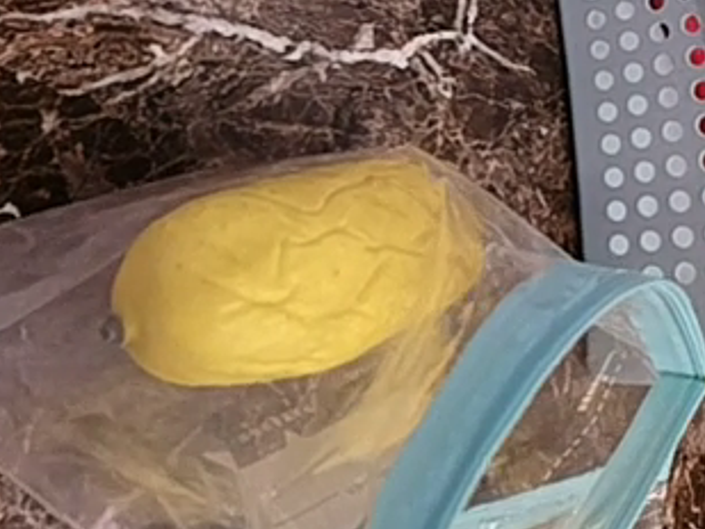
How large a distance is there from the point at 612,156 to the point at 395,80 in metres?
0.11

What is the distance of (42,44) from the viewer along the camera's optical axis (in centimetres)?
18.5

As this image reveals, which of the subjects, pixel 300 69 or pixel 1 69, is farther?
pixel 300 69

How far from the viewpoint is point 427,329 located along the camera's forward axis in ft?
0.55

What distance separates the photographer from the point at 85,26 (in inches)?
7.64

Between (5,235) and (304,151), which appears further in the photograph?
(304,151)

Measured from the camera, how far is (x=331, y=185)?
6.46 inches

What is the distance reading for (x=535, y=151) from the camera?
1.083 feet

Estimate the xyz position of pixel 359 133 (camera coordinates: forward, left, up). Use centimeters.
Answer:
(26.0, -0.2, 4.4)

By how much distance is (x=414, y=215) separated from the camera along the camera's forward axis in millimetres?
169

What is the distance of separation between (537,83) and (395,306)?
209mm

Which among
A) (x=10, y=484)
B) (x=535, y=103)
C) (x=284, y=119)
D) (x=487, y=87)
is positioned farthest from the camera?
(x=535, y=103)

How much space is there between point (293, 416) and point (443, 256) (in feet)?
0.17

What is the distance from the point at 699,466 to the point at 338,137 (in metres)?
0.33

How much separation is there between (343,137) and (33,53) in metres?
0.11

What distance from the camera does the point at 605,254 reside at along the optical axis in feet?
1.09

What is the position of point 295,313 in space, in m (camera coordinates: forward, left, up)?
(0.157, 0.011, -0.010)

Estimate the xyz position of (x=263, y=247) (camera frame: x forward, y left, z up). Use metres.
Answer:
(0.155, 0.018, 0.003)

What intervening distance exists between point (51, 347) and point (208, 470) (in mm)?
45

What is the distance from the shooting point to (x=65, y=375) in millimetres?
160

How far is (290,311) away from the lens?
6.17 inches

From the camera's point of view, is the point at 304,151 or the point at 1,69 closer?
the point at 1,69

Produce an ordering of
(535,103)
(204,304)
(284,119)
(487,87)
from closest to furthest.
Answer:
1. (204,304)
2. (284,119)
3. (487,87)
4. (535,103)
